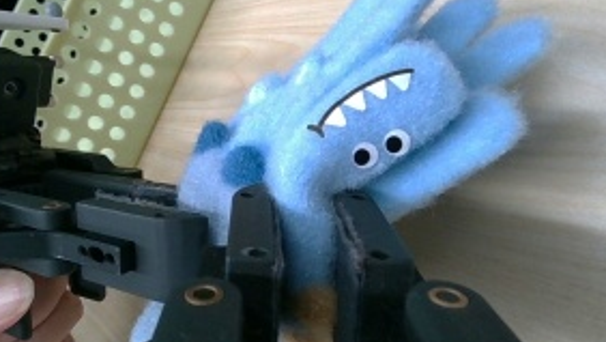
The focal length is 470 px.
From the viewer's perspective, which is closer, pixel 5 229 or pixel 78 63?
pixel 5 229

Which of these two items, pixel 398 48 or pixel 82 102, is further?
pixel 82 102

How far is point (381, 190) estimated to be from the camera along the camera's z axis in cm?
9.7

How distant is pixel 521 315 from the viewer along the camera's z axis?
0.408ft

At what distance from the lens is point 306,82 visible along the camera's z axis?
9.7cm

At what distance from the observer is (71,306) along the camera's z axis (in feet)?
0.617

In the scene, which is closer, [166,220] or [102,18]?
[166,220]

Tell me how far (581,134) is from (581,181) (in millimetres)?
13

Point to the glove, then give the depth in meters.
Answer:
(366, 130), 0.089 meters

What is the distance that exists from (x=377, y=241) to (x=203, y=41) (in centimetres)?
26.0

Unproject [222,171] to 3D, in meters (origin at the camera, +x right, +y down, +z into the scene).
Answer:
(-0.018, 0.000, 0.105)

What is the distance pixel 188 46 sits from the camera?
309 mm

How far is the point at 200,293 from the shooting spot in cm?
6.6

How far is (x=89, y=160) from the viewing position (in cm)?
18.4

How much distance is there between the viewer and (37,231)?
0.404ft

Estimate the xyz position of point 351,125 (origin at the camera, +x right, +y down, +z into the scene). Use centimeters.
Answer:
(0.9, -0.8, 8.9)

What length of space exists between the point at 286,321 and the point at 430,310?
0.101 feet

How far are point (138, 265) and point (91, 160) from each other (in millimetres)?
83
